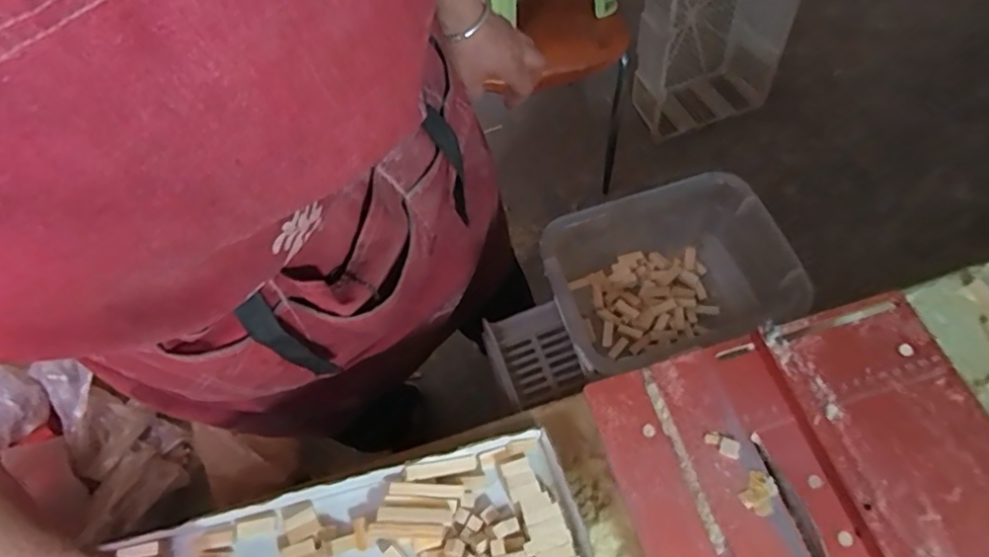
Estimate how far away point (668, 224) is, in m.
0.560
